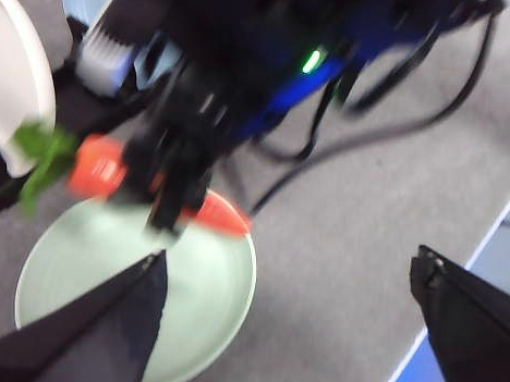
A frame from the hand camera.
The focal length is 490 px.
To bring the fingertips to the plate seen at (195, 284), the gripper must move 8.6 centimetres to the left, 18.7 centimetres down and 26.6 centimetres forward.
The remaining forward travel before the fingers are even with the carrot seen at (110, 170) is 16.3 centimetres.
For alignment with the carrot seen at (110, 170), the direction of travel is left.
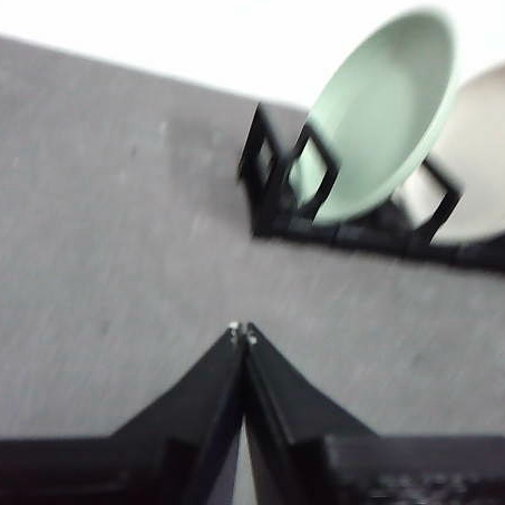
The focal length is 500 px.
To bring the fingertips to the green plate seen at (385, 109), the gripper must move 13.2 centimetres to the right, 1.9 centimetres up and 36.8 centimetres forward.
The remaining forward travel before the fingers are even with the rack seen at (368, 232) is 31.7 centimetres.
For alignment with the rack seen at (368, 232), the direction of travel is right.
